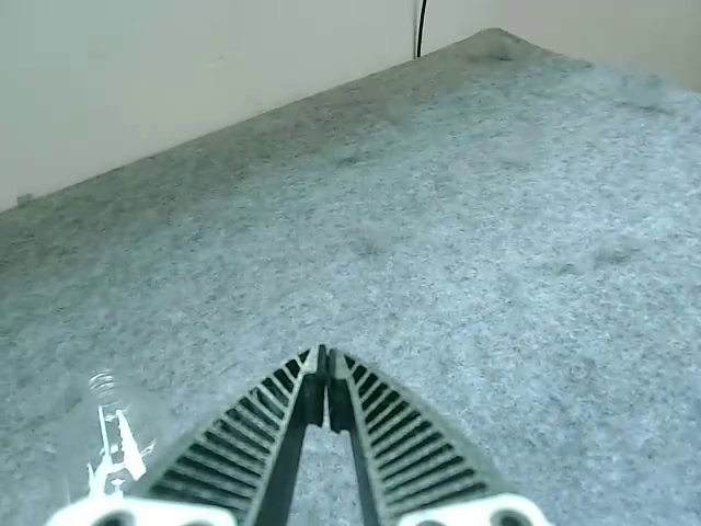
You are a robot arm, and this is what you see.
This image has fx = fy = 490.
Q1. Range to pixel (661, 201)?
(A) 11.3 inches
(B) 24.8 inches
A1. (A) 11.3 inches

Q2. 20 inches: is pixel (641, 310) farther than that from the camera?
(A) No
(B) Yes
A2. (A) No

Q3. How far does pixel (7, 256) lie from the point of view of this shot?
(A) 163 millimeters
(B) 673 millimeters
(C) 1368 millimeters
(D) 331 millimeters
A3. (D) 331 millimeters

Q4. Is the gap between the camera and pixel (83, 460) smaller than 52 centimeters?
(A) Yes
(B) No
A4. (A) Yes

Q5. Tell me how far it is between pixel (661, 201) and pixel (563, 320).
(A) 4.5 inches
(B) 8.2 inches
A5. (A) 4.5 inches

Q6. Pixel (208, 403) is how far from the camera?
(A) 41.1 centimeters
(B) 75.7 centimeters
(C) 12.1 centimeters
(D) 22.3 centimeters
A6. (D) 22.3 centimeters

